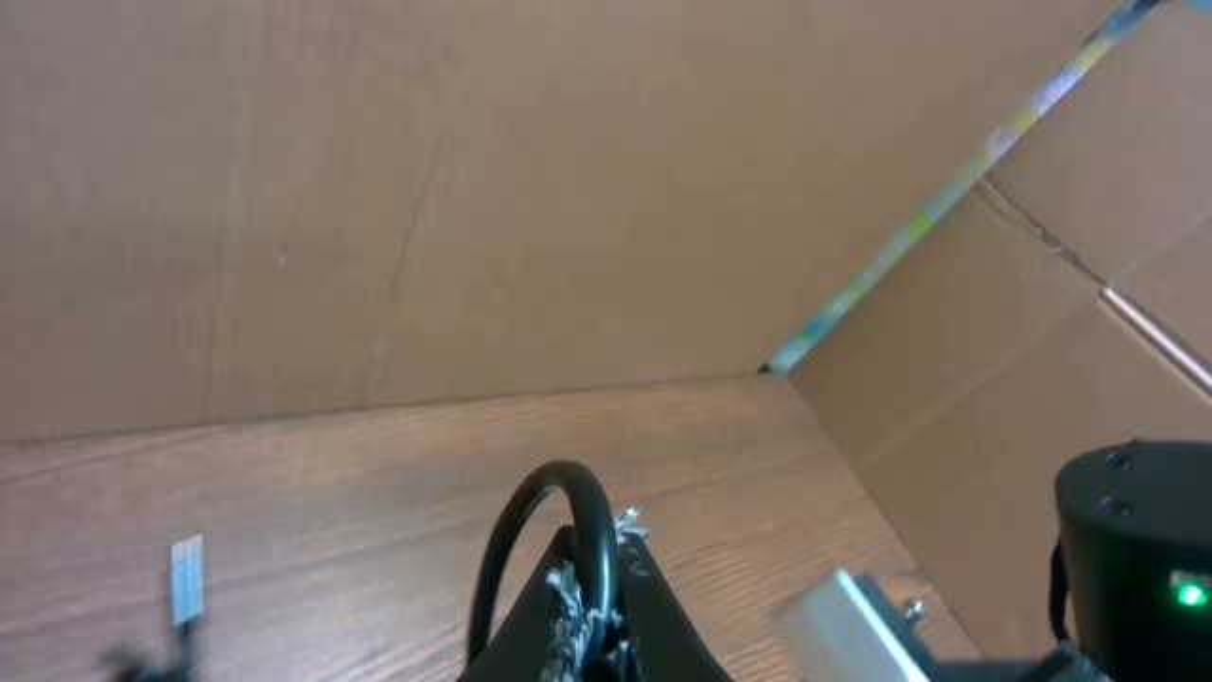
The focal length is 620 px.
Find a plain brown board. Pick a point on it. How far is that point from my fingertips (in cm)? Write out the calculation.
Where the fingertips would meet: at (602, 559), depth ≈ 9.5 cm
Plain brown board: at (981, 287), depth ≈ 84.2 cm
Forward = object depth - fingertip depth = 84.2 - 9.5 = 74.7 cm
Right of the fingertips ≈ 51.6 cm
Down from the fingertips ≈ -10.9 cm
Straight-line distance = √(forward² + right² + down²) = √(74.7² + 51.6² + (-10.9)²) = 91.4 cm
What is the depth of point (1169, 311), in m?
0.68
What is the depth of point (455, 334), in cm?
66.9
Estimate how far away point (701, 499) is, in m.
0.83
